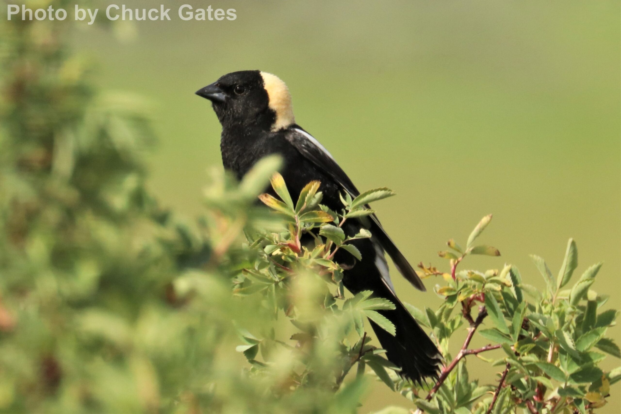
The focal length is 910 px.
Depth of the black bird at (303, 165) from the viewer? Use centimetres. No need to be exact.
39 centimetres
